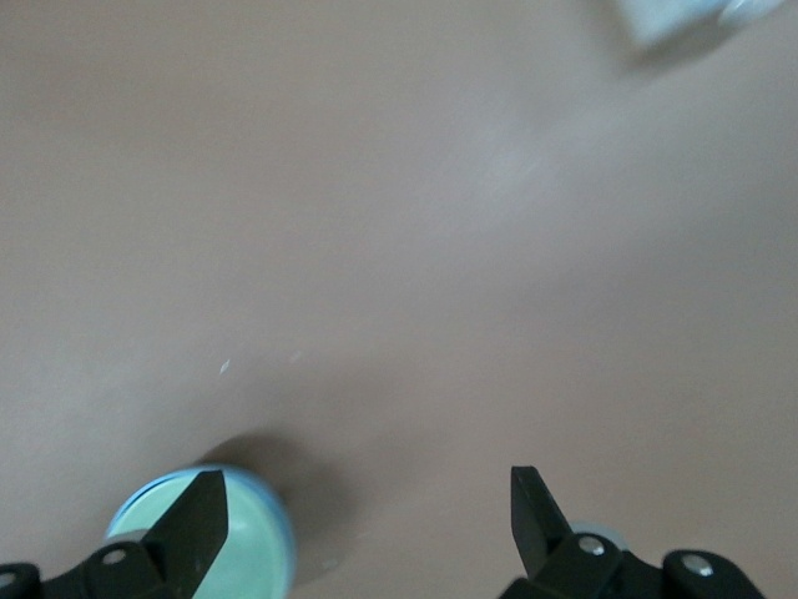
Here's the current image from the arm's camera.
<question>Move the jaws to point at the green bowl near 243,563: how far each way?
1: left: 10.3 centimetres, then down: 15.2 centimetres
2: right: 10.3 centimetres, then down: 15.2 centimetres
3: left: 10.3 centimetres, then up: 15.2 centimetres
4: right: 10.3 centimetres, then up: 15.2 centimetres</question>
<answer>1</answer>
<question>how far is the green bowl near 243,563 in front of gripper along the direction its pointing
1: 29.6 centimetres
2: 51.8 centimetres
3: 16.9 centimetres</question>
<answer>3</answer>
